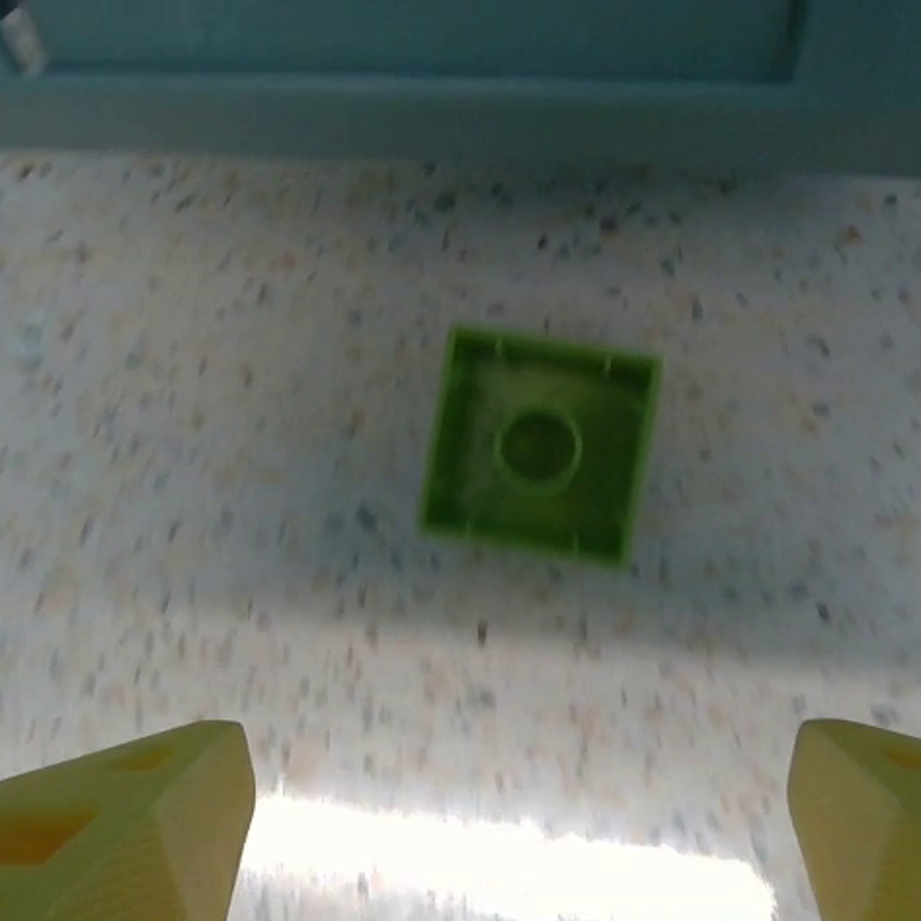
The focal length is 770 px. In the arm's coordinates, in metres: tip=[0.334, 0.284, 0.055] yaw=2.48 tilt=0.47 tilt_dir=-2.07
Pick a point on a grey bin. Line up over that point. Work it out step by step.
Grey bin: at (711, 86)
Where the gripper would land: (538, 670)
Gap right in the image ≈ 0.023 m
Gap up in the image ≈ 0.079 m
Image right, in the arm's axes = (cos(yaw), sin(yaw)) = (cos(2.48), sin(2.48)) = (-0.789, 0.614)
Image up, in the arm's axes = (-sin(yaw), cos(yaw)) = (-0.614, -0.789)
Move = gap right × image right + gap up × image up = 0.023 × (-0.789, 0.614) + 0.079 × (-0.614, -0.789) = (-0.067, -0.048) m
Goal = tip + move = (0.334, 0.284) + (-0.067, -0.048) = (0.267, 0.236) m
Length of the move = √((-0.067)² + (-0.048)²) = 0.082 m
Lined up already (within 0.02 m)? 0.082 ≥ 0.02, so no
